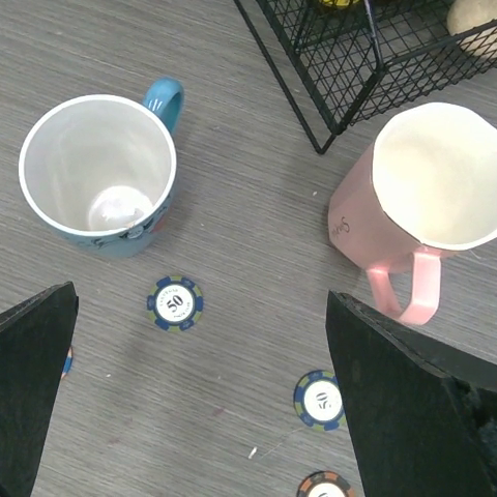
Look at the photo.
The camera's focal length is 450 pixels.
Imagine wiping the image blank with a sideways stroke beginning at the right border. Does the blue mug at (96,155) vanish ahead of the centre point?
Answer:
No
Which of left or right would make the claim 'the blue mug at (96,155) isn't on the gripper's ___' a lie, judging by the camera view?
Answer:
Left
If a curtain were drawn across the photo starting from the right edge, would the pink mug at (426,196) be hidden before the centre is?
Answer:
Yes
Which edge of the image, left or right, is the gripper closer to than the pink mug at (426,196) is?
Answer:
Left
